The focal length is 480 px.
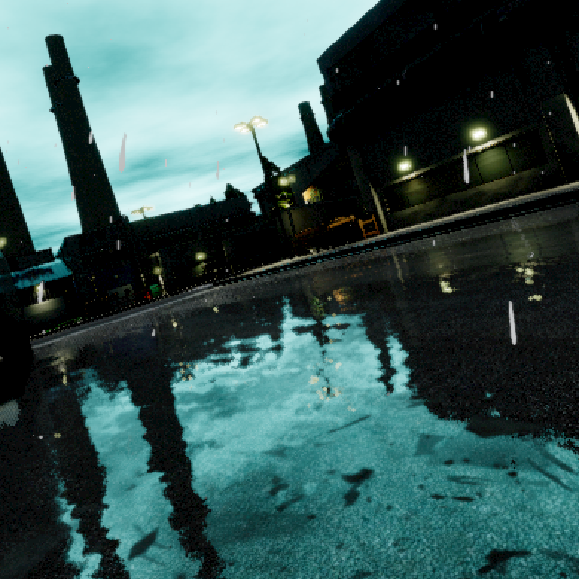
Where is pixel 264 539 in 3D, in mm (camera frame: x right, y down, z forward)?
(-97, 862, 1798)

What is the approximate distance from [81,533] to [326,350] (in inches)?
98.5

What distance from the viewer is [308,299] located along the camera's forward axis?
8555mm

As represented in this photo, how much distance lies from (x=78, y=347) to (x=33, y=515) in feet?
42.4

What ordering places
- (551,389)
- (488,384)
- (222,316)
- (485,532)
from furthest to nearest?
(222,316) → (488,384) → (551,389) → (485,532)

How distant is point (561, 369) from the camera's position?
247 centimetres

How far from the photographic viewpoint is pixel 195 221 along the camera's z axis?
63.1 m

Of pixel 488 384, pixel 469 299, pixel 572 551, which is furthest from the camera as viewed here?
pixel 469 299

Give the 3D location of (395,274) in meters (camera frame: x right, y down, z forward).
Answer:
(1.80, -0.31, 8.40)

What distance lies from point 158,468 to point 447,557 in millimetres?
1769

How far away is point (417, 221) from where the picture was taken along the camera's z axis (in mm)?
24813

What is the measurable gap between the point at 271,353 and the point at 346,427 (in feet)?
7.97

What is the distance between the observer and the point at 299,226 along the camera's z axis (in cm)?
3882

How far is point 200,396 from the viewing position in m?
4.06

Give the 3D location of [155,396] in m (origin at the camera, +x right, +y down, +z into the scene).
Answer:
(-1.27, 0.98, 4.57)

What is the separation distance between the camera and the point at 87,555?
2046 millimetres

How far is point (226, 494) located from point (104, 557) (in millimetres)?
528

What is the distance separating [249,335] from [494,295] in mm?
3217

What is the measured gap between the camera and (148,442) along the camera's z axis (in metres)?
3.26

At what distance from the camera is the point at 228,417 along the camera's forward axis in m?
3.29

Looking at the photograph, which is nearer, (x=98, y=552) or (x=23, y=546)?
(x=98, y=552)

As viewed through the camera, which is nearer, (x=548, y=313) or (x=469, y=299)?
(x=548, y=313)

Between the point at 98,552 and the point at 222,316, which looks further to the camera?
the point at 222,316
